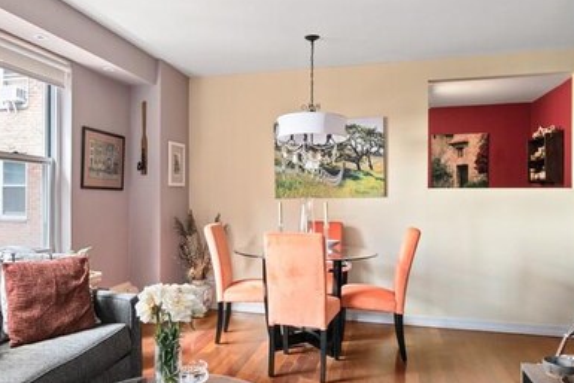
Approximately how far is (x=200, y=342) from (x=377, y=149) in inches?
96.1

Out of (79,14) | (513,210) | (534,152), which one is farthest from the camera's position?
(534,152)

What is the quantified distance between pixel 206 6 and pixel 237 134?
6.04 ft

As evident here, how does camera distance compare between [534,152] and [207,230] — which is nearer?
[207,230]

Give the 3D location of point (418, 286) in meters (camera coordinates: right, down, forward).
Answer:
(1.22, 0.91, 4.56)

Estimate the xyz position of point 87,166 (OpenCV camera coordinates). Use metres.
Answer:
(-1.73, -0.22, 3.86)

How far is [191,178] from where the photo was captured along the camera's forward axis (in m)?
5.04

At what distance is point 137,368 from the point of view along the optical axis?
259 cm

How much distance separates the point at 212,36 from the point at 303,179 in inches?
66.1

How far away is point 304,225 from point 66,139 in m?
2.06

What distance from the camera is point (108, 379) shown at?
2343mm

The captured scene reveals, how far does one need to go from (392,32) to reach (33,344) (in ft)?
10.9

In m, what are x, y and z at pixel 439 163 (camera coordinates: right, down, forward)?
(2.05, -0.38, 6.70)

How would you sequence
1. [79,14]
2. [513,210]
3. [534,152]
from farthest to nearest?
[534,152], [513,210], [79,14]

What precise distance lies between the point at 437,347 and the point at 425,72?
2480 millimetres

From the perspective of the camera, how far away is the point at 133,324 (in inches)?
101

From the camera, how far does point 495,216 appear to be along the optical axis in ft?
14.7

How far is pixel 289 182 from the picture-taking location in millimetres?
4791

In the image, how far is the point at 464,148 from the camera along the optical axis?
6670 mm

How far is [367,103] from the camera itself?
15.3ft

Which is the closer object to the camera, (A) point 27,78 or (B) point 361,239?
(A) point 27,78

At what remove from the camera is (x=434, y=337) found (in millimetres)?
4153

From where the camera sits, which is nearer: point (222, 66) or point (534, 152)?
point (222, 66)
